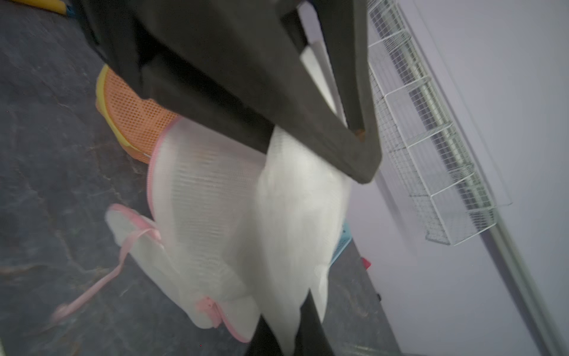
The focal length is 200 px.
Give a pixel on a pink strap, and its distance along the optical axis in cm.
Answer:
[101, 284], 25.7 cm

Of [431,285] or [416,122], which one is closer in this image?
[416,122]

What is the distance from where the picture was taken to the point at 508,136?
0.43 metres

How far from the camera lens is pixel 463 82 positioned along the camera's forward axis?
45.4 centimetres

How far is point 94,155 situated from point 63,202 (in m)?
0.07

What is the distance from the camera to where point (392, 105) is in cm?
55.2

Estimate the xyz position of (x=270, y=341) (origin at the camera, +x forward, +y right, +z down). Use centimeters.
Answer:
(6.1, -0.5, 4.8)

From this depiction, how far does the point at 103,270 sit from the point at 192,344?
0.537ft

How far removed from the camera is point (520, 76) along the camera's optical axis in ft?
1.32

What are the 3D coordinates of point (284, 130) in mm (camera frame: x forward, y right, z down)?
(60, -1, -12)

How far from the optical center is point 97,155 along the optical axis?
0.978ft

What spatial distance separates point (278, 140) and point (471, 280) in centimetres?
72.8

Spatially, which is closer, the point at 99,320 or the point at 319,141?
the point at 319,141

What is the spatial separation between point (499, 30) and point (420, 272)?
1.905 feet

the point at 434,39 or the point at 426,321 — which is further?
the point at 426,321

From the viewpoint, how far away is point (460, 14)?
44.3 cm

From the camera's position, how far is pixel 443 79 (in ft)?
1.56

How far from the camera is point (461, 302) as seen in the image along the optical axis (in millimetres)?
549
